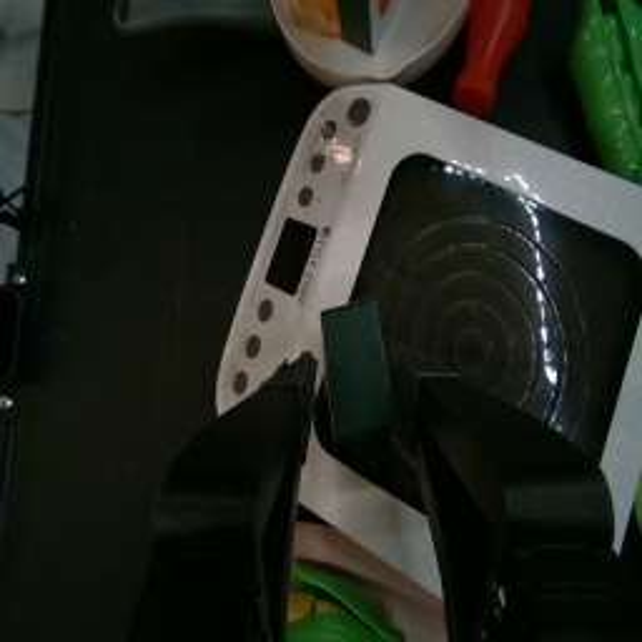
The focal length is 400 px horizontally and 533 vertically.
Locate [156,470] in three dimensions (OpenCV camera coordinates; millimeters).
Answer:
(-89, 60, 209)

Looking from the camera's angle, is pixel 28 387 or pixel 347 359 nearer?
pixel 347 359

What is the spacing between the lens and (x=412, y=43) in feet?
0.648

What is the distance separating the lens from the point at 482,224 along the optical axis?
17.2cm

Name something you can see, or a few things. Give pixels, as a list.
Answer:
- white stove (302, 239)

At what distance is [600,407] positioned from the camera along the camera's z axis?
15.8cm

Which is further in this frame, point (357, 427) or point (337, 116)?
point (337, 116)

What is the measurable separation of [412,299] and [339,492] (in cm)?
6.9

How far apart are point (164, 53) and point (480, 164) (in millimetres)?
193

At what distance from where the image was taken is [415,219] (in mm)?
176

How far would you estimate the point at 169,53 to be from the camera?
23.9 cm

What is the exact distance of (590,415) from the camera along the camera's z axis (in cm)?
15.8

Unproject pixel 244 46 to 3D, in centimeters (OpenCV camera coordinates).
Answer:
(-4.7, -12.2, 23.4)

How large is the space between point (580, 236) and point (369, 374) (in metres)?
0.106

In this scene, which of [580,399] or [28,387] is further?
[28,387]

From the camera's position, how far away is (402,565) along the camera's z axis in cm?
15.5

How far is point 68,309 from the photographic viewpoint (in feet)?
0.743

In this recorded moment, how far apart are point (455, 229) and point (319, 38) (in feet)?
0.339
